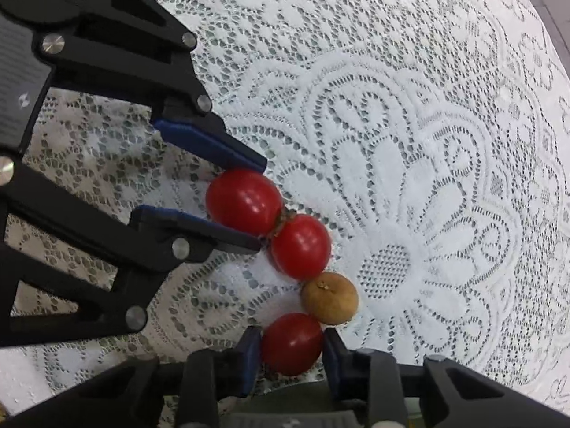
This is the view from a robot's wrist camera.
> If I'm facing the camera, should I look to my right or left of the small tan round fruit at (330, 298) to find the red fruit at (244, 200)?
right
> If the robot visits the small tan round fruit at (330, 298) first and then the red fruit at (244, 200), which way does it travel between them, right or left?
left
